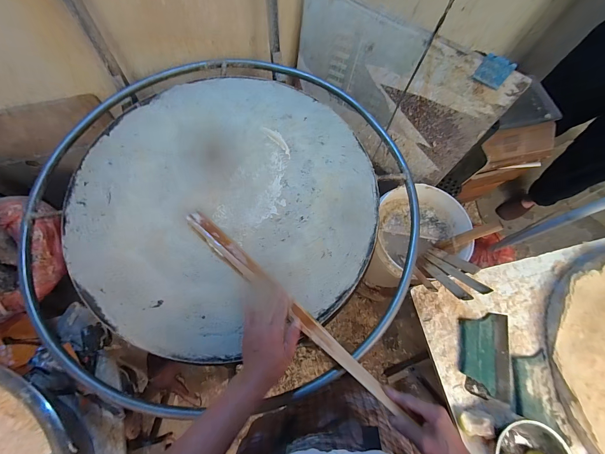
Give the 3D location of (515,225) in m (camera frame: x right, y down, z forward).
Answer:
(1.239, -0.008, 1.589)

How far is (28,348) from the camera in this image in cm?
65.5

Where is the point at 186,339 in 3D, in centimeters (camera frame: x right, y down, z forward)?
(-20.7, 20.1, 48.9)

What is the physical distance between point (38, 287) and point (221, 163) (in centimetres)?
53.1

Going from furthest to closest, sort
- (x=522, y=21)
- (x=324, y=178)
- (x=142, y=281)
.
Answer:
(x=522, y=21), (x=324, y=178), (x=142, y=281)

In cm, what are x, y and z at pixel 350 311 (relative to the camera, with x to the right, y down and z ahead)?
(19.7, 34.3, 111.2)

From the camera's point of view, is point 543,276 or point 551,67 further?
point 551,67

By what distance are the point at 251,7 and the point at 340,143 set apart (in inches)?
18.74

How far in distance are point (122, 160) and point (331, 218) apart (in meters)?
0.470

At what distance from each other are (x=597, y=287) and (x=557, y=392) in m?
0.287

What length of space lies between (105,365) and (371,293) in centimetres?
81.9

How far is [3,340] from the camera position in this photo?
639mm

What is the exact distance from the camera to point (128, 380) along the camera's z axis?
67.3 centimetres

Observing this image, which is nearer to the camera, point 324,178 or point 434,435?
point 434,435

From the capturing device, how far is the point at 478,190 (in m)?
1.270

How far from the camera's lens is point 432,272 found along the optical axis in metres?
0.740

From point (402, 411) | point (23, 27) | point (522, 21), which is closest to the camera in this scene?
point (402, 411)

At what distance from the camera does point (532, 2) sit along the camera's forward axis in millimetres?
1021

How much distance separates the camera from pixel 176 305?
0.508 metres

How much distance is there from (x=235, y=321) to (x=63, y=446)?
338 mm

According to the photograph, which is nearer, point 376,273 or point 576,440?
point 576,440

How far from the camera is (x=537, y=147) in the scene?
3.625ft

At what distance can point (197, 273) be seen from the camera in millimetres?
524
